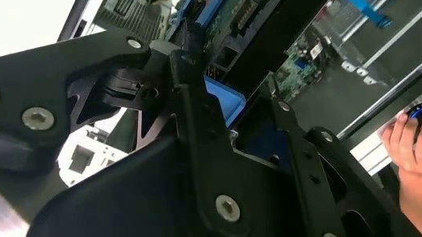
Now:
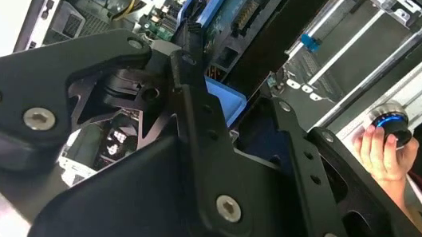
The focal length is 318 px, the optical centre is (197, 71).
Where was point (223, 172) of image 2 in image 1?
on the gripper
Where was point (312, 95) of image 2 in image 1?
[366, 78]
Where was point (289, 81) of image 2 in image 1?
[344, 64]
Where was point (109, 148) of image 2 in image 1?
hidden
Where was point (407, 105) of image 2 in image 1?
out of view
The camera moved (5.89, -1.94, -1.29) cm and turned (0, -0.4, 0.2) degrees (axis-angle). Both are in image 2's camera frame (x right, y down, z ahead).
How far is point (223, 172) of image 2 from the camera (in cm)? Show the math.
Match in image 1: it moves with the camera, so can't triangulate
Depth by eye: about 7.1 cm
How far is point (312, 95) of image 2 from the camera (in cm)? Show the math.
Match in image 1: (366, 78)
Lens distortion: small
Corrected for the turn = (366, 78) rotated by (0, 0.4, -0.2) degrees = (369, 77)
Parallax in x = 369 - 312 = 57 px
Pixels from centre = 369 - 197 = 172 px
Depth = (focal length * move right - pixels from centre * move ahead) / parallax = (318 * 5.89 - 172 * (-1.29)) / 57 = (1873.02 - (-221.88)) / 57 = 2094.9 / 57 = 36.8 cm
